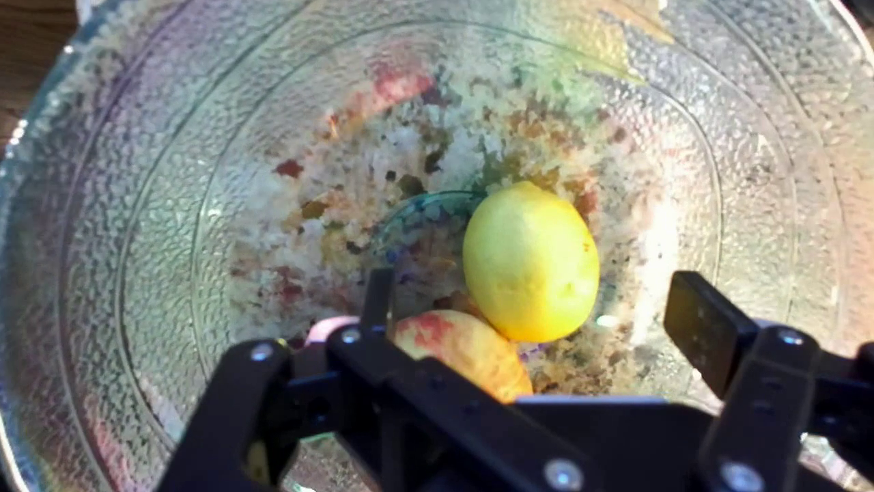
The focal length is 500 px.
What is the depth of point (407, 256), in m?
0.25
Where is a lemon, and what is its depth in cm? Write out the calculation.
Position in the image: (529, 253)
Endpoints: (498, 191), (562, 337)
Span in the image = sqrt((562 - 498)^2 + (337 - 191)^2) = 159 px
Actual span ≈ 6.7 cm
Distance from the camera = focal length * actual span / span in the image = 500 * 6.7 / 159 = 21.1 cm
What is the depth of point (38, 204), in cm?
13.9
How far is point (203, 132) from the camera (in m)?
0.17
